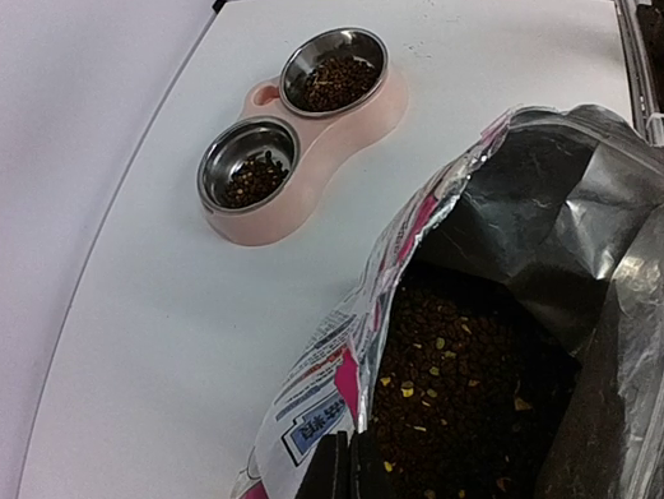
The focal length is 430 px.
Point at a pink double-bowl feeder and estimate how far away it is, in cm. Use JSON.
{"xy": [311, 143], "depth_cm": 47.2}
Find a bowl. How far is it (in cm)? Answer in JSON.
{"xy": [356, 44], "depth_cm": 52.0}
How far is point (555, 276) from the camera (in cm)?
20.5
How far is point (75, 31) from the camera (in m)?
0.512
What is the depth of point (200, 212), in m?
0.547
